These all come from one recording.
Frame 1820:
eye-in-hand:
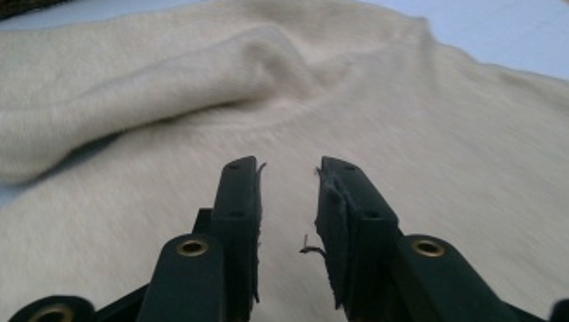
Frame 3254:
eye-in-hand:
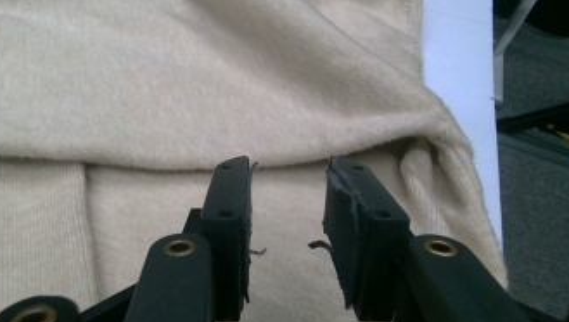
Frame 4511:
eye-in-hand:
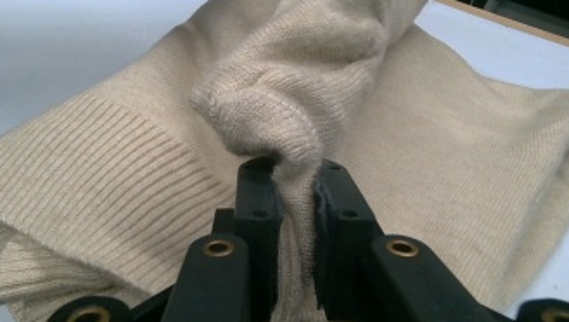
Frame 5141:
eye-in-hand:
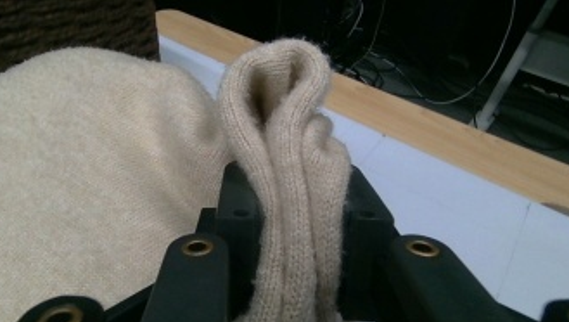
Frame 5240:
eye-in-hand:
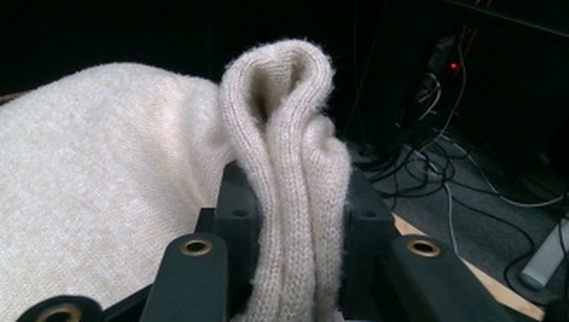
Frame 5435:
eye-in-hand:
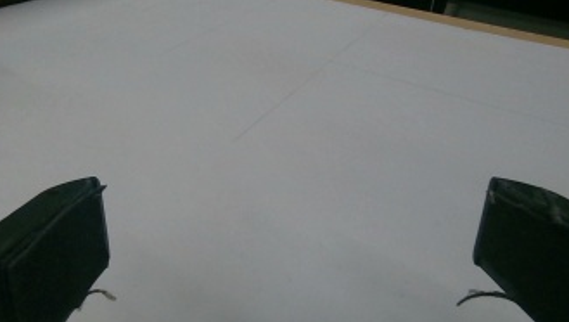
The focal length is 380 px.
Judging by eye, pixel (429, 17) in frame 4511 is forty-one centimetres from the camera.
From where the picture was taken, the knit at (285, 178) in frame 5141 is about eight centimetres away.
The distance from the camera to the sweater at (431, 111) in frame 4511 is twenty-five centimetres.
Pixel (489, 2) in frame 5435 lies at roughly one hundred forty-seven centimetres from the camera.
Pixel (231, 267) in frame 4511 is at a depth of seven centimetres.
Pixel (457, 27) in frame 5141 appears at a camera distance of one hundred forty-four centimetres.
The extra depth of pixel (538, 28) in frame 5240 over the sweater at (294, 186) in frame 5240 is seventy-four centimetres.
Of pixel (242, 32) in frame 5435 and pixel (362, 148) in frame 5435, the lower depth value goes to pixel (362, 148) in frame 5435.
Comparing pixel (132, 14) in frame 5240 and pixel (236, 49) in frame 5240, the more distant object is pixel (236, 49) in frame 5240.
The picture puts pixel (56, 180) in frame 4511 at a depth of twelve centimetres.
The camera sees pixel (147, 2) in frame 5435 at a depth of forty centimetres.
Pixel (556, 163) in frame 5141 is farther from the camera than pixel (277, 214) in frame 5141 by twenty-eight centimetres.
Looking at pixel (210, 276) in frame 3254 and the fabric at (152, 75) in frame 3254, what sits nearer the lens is pixel (210, 276) in frame 3254.
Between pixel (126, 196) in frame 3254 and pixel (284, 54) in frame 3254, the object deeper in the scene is pixel (284, 54) in frame 3254.
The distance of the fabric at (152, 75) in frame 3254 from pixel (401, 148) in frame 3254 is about fourteen centimetres.
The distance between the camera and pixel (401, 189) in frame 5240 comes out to one hundred fifty-five centimetres.
